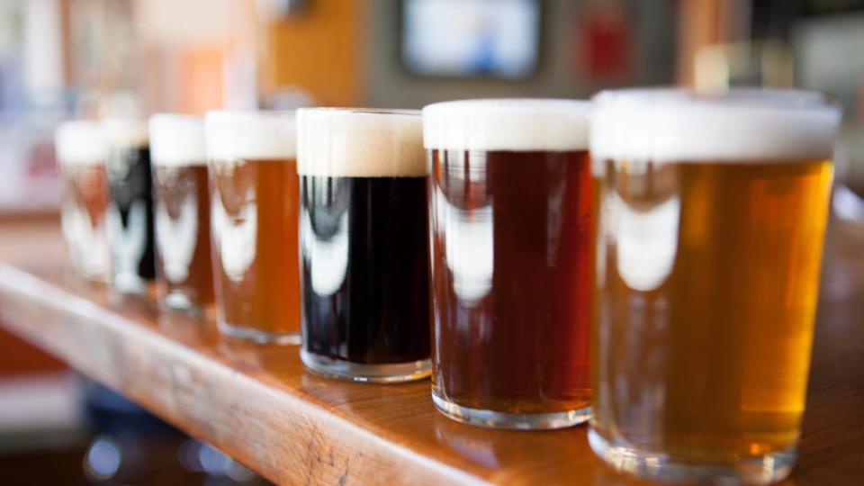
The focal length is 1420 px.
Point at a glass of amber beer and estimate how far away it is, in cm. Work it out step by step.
Location: (509, 261)
Endpoints: (507, 102), (515, 426)
Span in pixels = sqrt((515 - 507)^2 + (426 - 102)^2) = 324 px
Real span ≈ 9.6 cm
Distance from the camera = focal length * real span / span in pixels = 1420 * 9.6 / 324 = 42.1 cm
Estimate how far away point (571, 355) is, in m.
0.421
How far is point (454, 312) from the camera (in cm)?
42.8
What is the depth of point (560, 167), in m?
0.411
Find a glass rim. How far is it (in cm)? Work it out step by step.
Location: (719, 97)
Endpoints: (593, 97), (840, 104)
Span in pixels = sqrt((840 - 593)^2 + (104 - 97)^2) = 247 px
Real span ≈ 6.4 cm
Distance from the camera = focal length * real span / span in pixels = 1420 * 6.4 / 247 = 36.8 cm
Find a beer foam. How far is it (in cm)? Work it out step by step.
Location: (713, 126)
Endpoints: (592, 126), (837, 126)
Span in pixels = 837 - 592 = 245 px
Real span ≈ 6.3 cm
Distance from the camera = focal length * real span / span in pixels = 1420 * 6.3 / 245 = 36.5 cm
